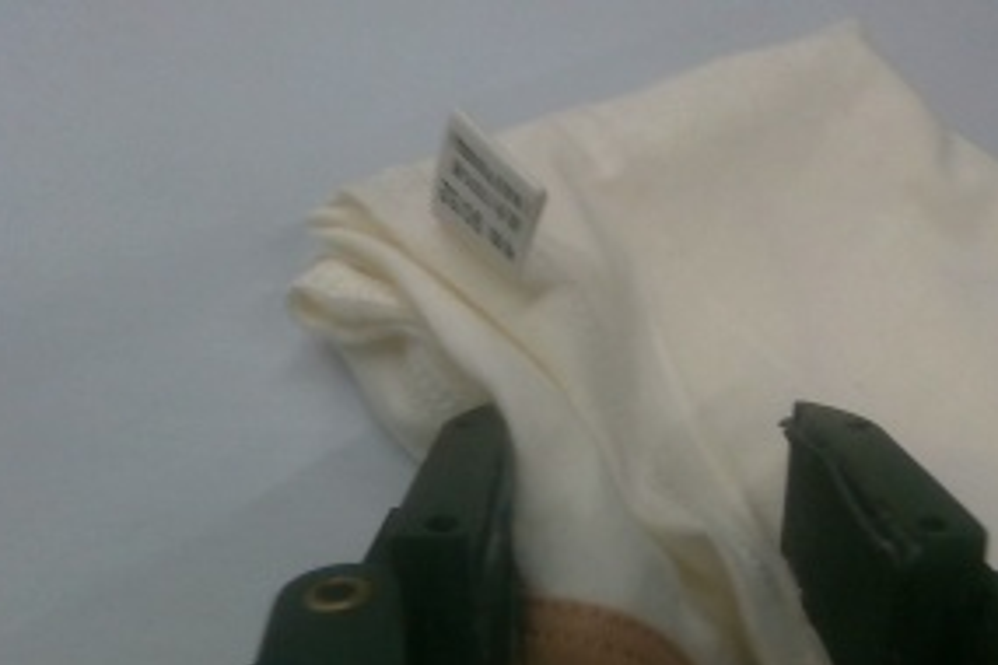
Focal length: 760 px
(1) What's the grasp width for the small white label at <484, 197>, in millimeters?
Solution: About 15mm across.
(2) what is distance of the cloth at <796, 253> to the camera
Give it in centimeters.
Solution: It's roughly 13.6cm from the lens.
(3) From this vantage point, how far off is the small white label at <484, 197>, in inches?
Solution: 3.5in or so.
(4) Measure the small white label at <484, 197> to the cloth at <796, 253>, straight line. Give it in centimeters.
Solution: Close to 6.8cm.
